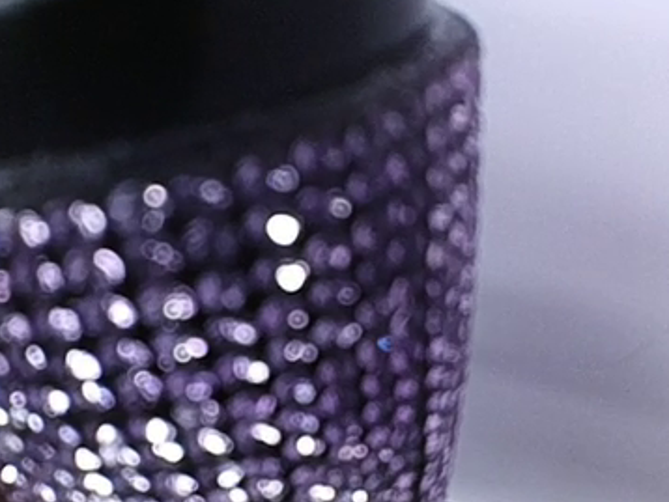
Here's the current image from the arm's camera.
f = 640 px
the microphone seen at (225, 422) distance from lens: 4.2 cm
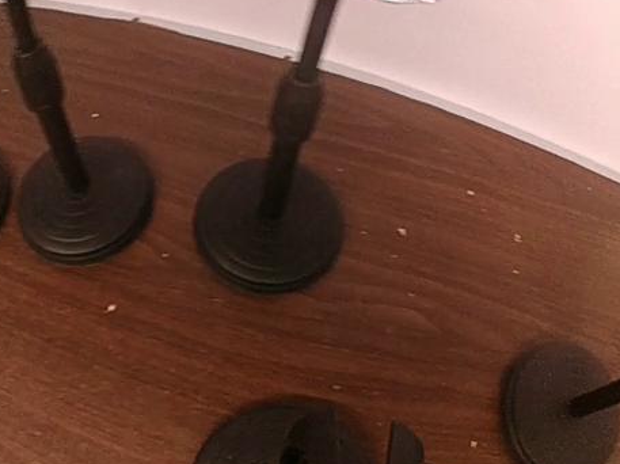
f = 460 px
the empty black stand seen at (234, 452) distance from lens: 25.4 cm
